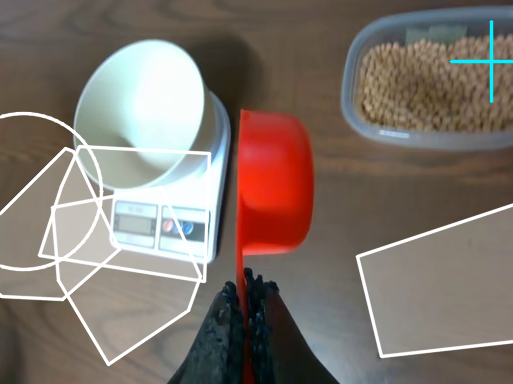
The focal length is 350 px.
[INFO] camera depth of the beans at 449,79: 31.5 centimeters
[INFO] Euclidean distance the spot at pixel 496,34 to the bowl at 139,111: 37.7 centimeters
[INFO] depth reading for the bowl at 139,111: 43.2 centimeters
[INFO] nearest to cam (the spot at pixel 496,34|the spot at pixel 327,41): The spot at pixel 496,34
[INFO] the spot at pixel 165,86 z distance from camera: 41.9 centimeters
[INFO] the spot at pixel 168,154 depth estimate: 41.6 centimeters
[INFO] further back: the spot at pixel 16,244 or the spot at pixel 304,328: The spot at pixel 16,244
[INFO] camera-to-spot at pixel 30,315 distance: 49.0 centimeters
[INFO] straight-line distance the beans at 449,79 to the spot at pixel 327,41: 15.3 centimeters
